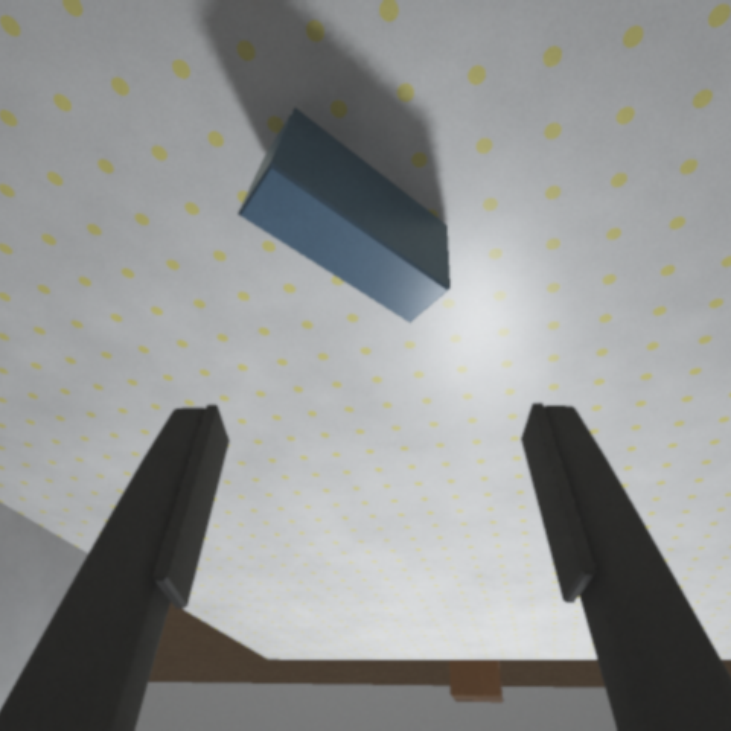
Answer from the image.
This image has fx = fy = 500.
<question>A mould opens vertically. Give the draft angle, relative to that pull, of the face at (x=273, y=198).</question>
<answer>90 degrees</answer>
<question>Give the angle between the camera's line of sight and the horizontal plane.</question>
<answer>42 degrees</answer>
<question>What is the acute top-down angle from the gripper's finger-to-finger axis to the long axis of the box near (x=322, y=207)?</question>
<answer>38 degrees</answer>
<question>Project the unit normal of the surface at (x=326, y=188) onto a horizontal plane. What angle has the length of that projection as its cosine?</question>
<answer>0 degrees</answer>
